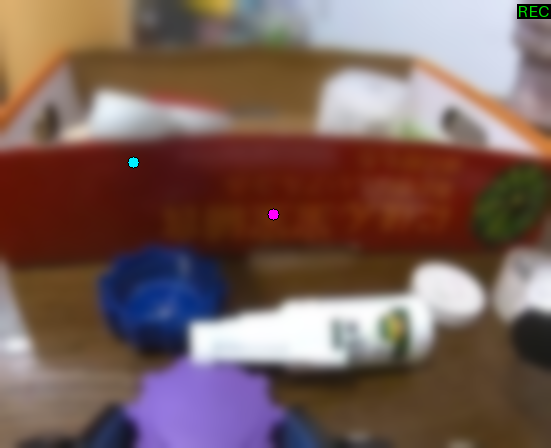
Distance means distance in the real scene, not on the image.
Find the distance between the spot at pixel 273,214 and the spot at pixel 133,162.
approx 7.2 cm

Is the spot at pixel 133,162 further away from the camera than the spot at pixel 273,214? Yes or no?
No.

